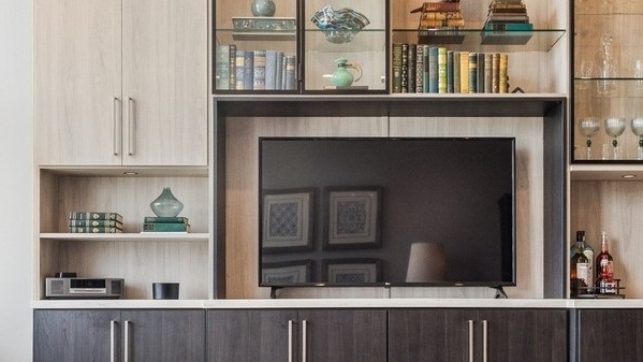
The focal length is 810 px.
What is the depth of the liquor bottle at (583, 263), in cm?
386.0
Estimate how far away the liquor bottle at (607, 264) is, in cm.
382.0
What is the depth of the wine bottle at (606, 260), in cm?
382.0
